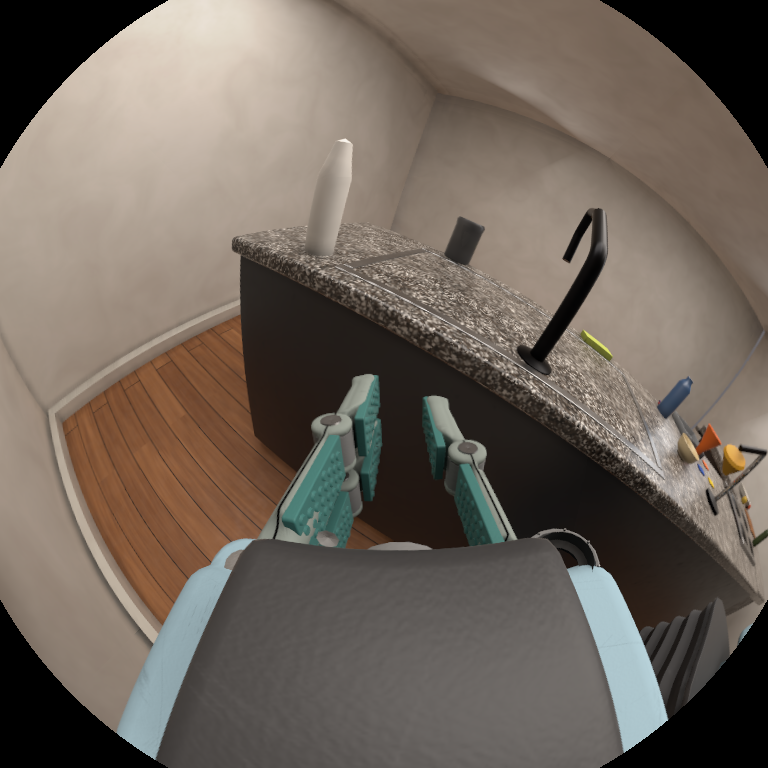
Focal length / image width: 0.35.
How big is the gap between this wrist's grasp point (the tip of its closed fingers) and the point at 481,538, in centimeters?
7.5

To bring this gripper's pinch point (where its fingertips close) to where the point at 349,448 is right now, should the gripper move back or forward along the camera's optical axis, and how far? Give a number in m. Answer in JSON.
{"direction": "back", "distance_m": 0.038}

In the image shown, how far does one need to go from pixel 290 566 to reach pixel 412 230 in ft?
12.466

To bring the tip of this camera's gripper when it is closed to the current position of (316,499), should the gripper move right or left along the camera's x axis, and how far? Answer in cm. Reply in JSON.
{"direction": "left", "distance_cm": 2.6}

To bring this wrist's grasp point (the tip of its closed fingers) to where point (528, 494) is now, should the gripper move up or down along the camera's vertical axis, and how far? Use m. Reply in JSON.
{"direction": "down", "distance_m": 0.224}

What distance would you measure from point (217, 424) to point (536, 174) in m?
3.782

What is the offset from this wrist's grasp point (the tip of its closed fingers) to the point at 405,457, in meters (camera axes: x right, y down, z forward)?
(0.044, 0.158, 0.502)

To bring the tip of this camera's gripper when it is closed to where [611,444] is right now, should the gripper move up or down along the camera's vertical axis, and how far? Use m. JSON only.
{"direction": "down", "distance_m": 0.085}

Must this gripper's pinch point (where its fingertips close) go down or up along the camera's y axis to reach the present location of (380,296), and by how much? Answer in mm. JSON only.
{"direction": "up", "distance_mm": 174}

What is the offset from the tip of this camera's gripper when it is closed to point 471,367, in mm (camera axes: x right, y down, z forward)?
(130, -48, 274)

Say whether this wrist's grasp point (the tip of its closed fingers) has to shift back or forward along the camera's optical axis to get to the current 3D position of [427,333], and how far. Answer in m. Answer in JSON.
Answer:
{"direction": "forward", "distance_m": 0.285}

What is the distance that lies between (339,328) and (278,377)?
0.322 m

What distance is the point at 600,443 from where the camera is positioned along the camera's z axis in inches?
13.37

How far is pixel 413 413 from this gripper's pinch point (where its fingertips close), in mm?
420

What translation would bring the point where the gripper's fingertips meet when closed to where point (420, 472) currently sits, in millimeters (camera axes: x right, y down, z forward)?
(82, 199, 504)

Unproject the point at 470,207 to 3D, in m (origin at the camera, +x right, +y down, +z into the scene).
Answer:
(1.063, -2.169, 2.643)

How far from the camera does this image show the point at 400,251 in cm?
72.4

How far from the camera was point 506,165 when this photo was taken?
2.125 meters

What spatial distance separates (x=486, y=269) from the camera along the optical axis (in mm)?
2977

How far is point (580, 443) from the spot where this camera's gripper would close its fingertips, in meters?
0.407
